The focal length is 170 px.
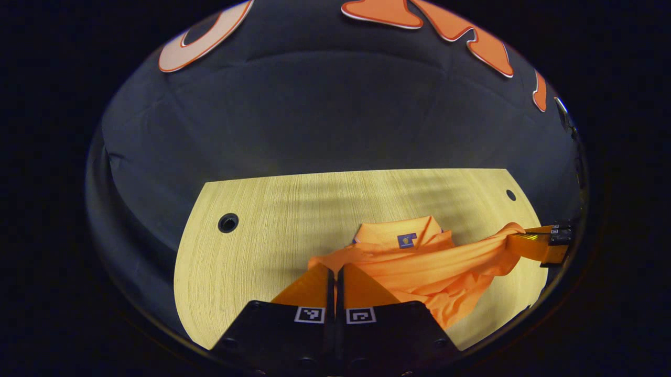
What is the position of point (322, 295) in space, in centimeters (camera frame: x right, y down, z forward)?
(-0.8, 7.3, 8.6)

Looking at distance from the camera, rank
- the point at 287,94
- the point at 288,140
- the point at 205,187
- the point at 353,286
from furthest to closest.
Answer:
the point at 205,187
the point at 288,140
the point at 287,94
the point at 353,286

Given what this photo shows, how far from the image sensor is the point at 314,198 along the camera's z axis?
358mm

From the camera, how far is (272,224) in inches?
12.55

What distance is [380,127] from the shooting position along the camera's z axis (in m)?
0.297

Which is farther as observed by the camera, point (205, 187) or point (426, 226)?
point (205, 187)

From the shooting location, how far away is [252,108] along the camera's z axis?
25.5cm

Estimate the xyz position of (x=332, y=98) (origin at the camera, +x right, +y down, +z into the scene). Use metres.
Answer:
(-0.006, -0.187, 0.249)

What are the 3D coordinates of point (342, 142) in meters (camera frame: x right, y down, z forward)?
(0.014, -0.122, 0.341)

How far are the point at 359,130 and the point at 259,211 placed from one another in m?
0.290

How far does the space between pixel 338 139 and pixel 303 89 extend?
0.140 metres

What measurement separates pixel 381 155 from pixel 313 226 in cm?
23.1

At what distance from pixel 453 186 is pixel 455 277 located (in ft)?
0.773

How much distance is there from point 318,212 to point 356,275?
22.3 cm

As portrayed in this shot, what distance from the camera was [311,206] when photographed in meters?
0.344

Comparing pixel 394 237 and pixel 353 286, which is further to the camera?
pixel 394 237

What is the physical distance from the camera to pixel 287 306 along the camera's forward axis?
0.066 metres

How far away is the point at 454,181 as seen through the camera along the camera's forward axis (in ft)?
1.097

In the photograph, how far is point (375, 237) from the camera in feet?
0.892

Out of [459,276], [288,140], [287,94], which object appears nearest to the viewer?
[459,276]

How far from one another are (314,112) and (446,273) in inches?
15.35

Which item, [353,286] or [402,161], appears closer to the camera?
[353,286]

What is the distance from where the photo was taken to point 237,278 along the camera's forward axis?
0.775ft
